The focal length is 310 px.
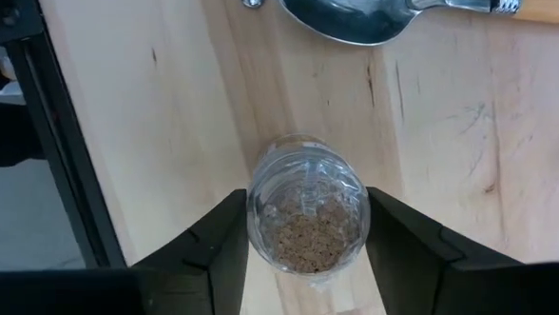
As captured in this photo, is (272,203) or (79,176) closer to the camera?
(272,203)

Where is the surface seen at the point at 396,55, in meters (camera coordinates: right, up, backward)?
(0.053, 0.046, -0.138)

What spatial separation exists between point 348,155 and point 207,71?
77 mm

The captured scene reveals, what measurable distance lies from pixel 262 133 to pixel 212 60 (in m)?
0.041

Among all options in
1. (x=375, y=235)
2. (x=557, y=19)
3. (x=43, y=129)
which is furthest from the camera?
(x=43, y=129)

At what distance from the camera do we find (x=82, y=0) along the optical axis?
0.451 feet

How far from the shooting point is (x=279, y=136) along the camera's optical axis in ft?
0.485

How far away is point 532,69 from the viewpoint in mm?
137

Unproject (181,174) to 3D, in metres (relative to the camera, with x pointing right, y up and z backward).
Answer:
(-0.048, -0.008, -0.153)

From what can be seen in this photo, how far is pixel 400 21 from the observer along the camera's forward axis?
0.422 feet

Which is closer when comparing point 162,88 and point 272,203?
point 272,203

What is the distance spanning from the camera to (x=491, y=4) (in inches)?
4.99

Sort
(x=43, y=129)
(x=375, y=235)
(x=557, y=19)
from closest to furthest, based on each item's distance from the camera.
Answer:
1. (x=375, y=235)
2. (x=557, y=19)
3. (x=43, y=129)

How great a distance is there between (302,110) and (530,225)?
128mm

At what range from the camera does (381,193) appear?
10.0 cm

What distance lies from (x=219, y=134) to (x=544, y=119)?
15.2cm

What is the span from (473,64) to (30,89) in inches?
8.07

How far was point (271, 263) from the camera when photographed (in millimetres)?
96

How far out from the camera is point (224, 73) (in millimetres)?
143

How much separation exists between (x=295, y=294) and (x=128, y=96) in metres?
0.130

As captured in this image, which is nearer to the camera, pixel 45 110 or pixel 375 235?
pixel 375 235

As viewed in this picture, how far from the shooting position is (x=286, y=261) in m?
0.094

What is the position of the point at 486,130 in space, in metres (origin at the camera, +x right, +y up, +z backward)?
(0.097, 0.012, -0.143)
